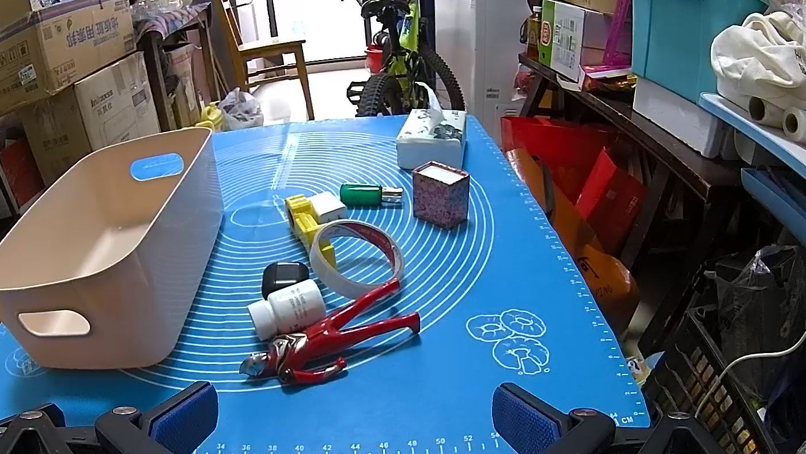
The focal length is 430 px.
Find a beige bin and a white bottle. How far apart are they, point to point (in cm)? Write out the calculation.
Beige bin: pixel (93, 281), depth ≈ 26.5 cm
White bottle: pixel (288, 310), depth ≈ 35.1 cm
Gap in the image plane ≈ 13.4 cm
Depth gap = 35.1 - 26.5 = 8.6 cm
Straight-line distance = √(gap in the image plane² + depth gap²) = √(13.4² + 8.6²) = 15.9 cm
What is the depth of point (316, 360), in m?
0.343
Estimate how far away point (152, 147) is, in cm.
49.0
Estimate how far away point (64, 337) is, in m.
0.304
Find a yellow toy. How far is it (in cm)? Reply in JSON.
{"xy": [304, 224], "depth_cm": 44.6}
